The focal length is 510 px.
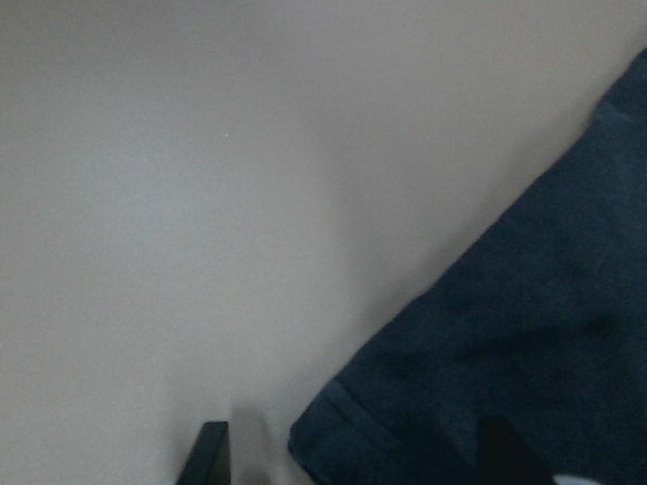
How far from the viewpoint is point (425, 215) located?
0.666 feet

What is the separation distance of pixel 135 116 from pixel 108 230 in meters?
0.052

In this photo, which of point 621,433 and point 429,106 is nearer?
point 621,433

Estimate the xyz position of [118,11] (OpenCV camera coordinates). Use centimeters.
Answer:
(-9.6, -10.9, 24.0)

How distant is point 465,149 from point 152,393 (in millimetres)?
155

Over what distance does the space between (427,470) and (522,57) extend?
176 millimetres

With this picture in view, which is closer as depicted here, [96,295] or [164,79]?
[96,295]

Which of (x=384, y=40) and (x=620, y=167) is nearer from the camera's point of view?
(x=620, y=167)

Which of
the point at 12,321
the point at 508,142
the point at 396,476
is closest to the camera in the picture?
the point at 396,476

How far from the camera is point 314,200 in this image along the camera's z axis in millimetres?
204

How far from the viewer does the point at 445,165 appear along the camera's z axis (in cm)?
21.0

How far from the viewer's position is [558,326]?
0.616 ft

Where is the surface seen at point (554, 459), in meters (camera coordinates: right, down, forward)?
(0.078, 0.073, 0.173)

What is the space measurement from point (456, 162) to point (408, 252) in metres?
0.044

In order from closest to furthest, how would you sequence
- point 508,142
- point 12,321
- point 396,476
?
point 396,476, point 12,321, point 508,142

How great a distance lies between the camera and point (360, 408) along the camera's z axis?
6.93 inches

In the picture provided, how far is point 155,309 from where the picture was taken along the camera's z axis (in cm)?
19.1

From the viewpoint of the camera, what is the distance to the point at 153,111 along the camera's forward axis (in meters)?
0.218

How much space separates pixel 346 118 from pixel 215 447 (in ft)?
0.462

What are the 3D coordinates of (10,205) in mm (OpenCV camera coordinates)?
(-125, -15, 202)

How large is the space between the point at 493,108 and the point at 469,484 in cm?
14.8

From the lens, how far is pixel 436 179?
0.208 metres

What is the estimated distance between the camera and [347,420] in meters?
0.176
